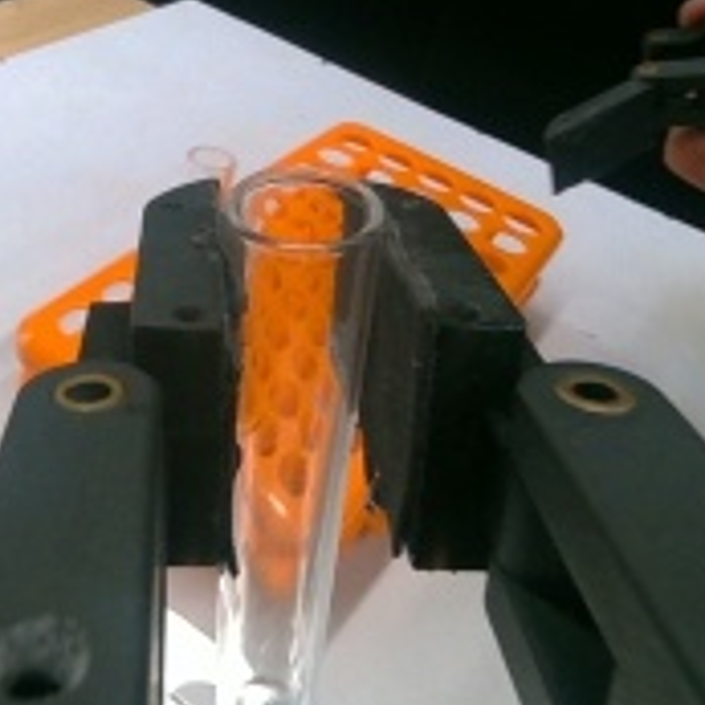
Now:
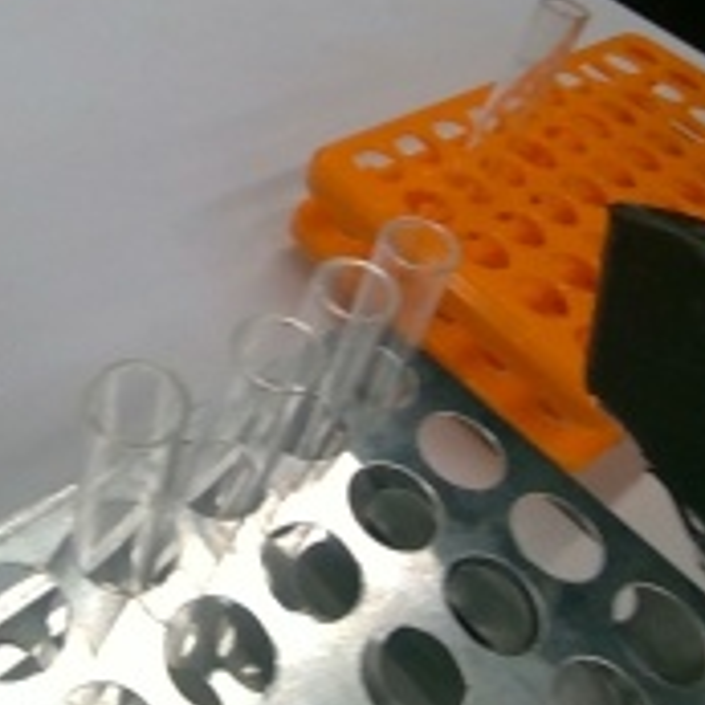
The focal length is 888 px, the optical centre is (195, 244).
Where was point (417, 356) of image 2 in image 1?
hidden
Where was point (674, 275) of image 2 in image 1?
on the gripper
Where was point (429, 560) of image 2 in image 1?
out of view
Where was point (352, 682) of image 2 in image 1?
out of view
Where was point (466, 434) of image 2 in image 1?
hidden
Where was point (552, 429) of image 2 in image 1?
hidden
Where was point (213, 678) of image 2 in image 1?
out of view
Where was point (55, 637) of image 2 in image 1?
out of view
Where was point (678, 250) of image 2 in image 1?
on the gripper
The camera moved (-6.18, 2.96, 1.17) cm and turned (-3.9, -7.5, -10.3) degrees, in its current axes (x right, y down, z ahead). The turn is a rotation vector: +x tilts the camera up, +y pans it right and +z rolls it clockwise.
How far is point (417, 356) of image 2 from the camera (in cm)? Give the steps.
Match in image 1: hidden, so can't triangulate
Estimated depth ≈ 19.9 cm
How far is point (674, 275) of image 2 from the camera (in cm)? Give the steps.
Match in image 1: it moves with the camera, so can't triangulate
Estimated depth ≈ 8.6 cm
